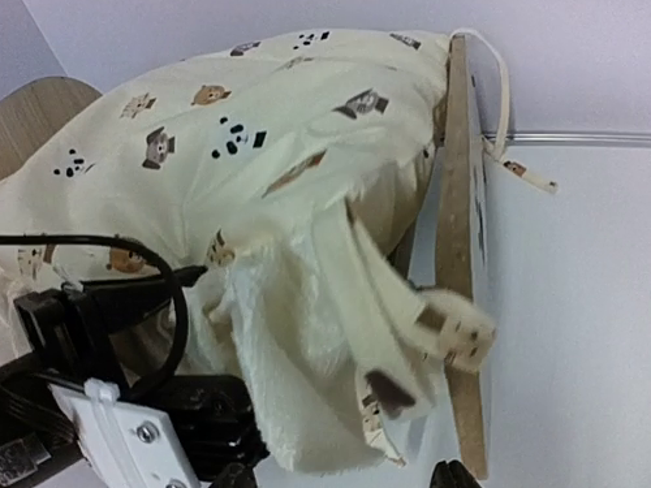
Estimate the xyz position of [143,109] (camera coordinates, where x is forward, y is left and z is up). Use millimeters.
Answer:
(330, 146, 108)

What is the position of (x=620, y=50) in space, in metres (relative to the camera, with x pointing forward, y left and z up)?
(0.393, -0.327, 0.221)

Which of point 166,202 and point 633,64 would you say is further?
point 633,64

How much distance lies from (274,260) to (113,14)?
637 mm

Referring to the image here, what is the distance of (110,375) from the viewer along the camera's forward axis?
0.553 ft

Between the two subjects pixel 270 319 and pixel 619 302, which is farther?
pixel 619 302

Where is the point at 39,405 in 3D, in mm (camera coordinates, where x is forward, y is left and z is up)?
(150, 118, -65)

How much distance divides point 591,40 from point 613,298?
0.290 m

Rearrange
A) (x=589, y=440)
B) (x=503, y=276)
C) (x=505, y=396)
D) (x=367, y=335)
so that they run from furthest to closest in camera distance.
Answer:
(x=503, y=276) → (x=505, y=396) → (x=589, y=440) → (x=367, y=335)

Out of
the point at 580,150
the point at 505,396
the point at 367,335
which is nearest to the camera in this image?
the point at 367,335

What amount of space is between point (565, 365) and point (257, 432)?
272mm

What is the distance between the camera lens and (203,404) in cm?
12.9

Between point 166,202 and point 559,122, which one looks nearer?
point 166,202

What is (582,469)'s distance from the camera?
0.246m

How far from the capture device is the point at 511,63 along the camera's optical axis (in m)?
0.463

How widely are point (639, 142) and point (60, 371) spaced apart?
23.27 inches

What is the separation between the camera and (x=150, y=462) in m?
0.133

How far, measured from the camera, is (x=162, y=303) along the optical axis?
20.3 centimetres

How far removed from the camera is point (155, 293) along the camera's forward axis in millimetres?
202

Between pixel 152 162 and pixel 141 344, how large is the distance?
0.136 m

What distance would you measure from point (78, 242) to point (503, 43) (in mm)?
465

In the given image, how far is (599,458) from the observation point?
24.6cm

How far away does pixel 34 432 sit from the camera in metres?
0.149
